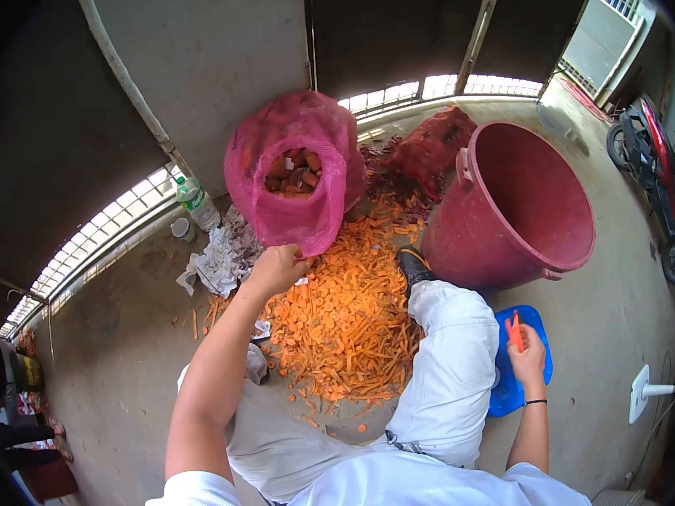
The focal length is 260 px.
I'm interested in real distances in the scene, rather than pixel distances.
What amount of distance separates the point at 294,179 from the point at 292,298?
38.7 centimetres

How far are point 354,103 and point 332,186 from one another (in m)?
0.69

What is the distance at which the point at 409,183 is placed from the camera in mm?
1069

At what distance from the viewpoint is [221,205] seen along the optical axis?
1.06 meters

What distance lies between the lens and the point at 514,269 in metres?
0.51

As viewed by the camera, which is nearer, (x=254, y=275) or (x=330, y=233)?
(x=254, y=275)

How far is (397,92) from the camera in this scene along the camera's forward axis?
1120 mm

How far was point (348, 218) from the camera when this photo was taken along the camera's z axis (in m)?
1.02

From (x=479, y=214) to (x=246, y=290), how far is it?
1.618 ft

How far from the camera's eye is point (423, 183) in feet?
3.29

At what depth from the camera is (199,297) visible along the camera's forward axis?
2.969 feet

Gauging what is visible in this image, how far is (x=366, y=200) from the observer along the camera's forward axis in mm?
1052

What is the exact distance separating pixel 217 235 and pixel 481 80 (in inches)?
71.91

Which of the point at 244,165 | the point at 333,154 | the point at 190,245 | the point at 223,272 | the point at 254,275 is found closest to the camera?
the point at 254,275

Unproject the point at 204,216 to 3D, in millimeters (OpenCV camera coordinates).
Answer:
(-559, -155, 985)

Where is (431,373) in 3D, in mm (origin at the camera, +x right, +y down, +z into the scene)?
(162, 209, 393)

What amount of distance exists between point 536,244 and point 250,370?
3.086ft

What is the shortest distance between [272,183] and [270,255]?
1.173 feet

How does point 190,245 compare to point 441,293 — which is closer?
point 441,293

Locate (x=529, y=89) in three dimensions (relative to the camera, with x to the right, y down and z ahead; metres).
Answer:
(1.622, -1.422, 1.417)

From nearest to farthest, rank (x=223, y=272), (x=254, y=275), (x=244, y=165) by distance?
(x=254, y=275)
(x=244, y=165)
(x=223, y=272)

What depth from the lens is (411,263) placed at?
0.87m

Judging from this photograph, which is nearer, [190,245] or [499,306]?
[499,306]
